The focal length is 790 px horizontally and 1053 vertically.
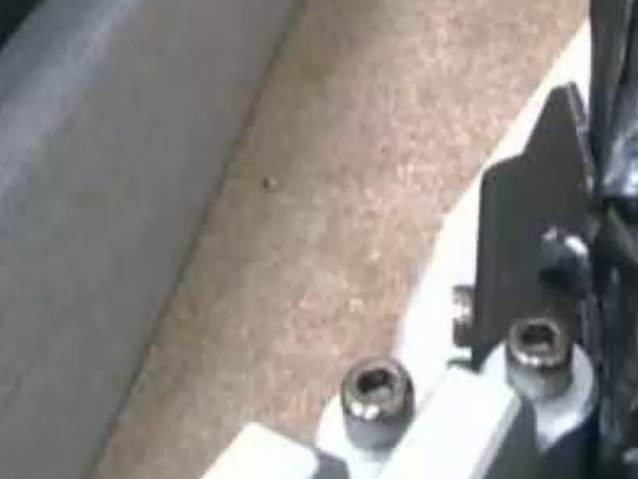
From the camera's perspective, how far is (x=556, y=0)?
0.618 metres

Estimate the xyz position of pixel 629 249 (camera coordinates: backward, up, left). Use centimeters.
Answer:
(-9.4, -0.1, -3.8)

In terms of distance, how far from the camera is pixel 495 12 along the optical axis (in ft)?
2.065

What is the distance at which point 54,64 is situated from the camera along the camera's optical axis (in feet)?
1.417

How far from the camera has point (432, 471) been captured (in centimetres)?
7.9

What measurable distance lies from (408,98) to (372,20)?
82 millimetres

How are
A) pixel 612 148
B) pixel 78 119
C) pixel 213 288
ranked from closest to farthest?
pixel 612 148 < pixel 78 119 < pixel 213 288

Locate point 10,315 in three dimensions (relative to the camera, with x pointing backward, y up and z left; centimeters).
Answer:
(-42.3, -2.6, 14.3)

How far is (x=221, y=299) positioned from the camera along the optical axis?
554 mm

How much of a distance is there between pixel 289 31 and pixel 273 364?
242mm

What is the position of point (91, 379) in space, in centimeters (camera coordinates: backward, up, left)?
(-49.3, -5.8, 12.4)

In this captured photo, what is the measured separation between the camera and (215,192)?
59.7 cm

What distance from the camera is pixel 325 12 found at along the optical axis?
675 mm

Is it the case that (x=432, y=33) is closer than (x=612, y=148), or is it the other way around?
(x=612, y=148)

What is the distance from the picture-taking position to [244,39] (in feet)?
1.960

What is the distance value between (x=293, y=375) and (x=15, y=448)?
0.492ft

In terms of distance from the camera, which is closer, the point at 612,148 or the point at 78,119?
the point at 612,148

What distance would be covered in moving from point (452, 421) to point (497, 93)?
1.703 feet

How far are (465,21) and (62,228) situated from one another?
1.094 ft

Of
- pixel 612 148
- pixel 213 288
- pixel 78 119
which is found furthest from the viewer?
pixel 213 288

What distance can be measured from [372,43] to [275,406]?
24.8 centimetres

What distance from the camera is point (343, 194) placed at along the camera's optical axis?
1.881 ft
